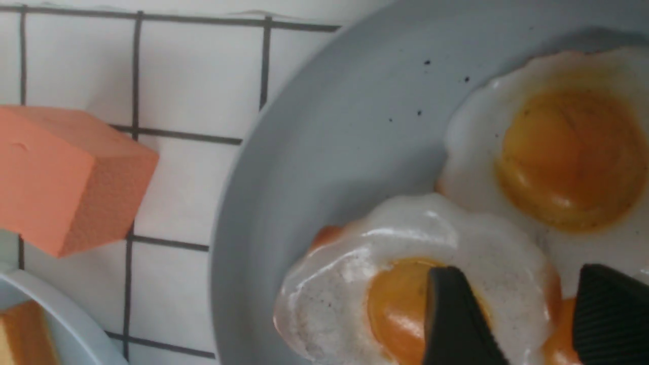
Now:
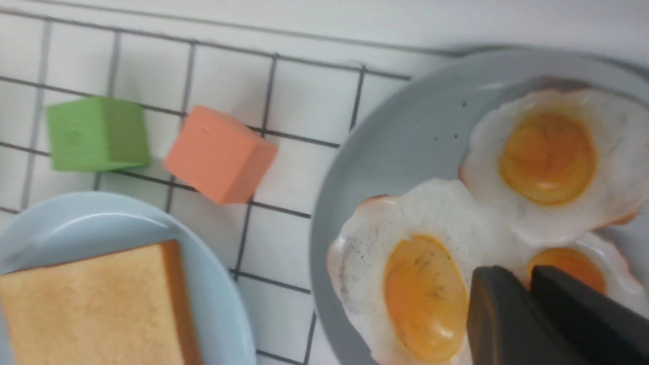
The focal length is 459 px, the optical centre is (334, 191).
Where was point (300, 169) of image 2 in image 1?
[195, 182]
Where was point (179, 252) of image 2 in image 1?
[41, 318]
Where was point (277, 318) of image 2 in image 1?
out of view
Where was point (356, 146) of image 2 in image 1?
[266, 144]
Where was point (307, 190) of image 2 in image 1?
[206, 211]
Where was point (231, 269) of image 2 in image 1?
[117, 335]
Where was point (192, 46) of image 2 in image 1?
[23, 15]
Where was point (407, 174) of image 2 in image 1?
[350, 178]
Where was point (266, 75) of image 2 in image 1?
[130, 46]
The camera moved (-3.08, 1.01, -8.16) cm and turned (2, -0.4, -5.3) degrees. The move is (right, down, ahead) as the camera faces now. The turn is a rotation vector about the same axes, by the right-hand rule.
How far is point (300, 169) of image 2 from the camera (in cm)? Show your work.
Match in image 1: (195, 182)
Lens distortion: small
Without the rotation = (195, 182) rotated by (-2, 0.4, 5.3) degrees = (199, 185)
Parallax in x = 199 - 300 = -101 px
Pixels from centre = 199 - 334 = -135 px
Depth = (focal length * move right - pixels from centre * move ahead) / parallax = (459 * (-3.08) - (-135) * (-8.16)) / (-101) = (-1413.72 - 1101.6) / (-101) = -2515.32 / (-101) = 24.9 cm
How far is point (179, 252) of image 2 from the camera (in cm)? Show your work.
Match in image 1: (41, 318)
Lens distortion: small
Without the rotation = (41, 318) rotated by (-2, 0.4, 5.3) degrees = (32, 307)
Parallax in x = 32 - 179 = -147 px
Pixels from centre = 32 - 334 = -302 px
Depth = (focal length * move right - pixels from centre * move ahead) / parallax = (459 * (-3.08) - (-302) * (-8.16)) / (-147) = (-1413.72 - 2464.32) / (-147) = -3878.04 / (-147) = 26.4 cm
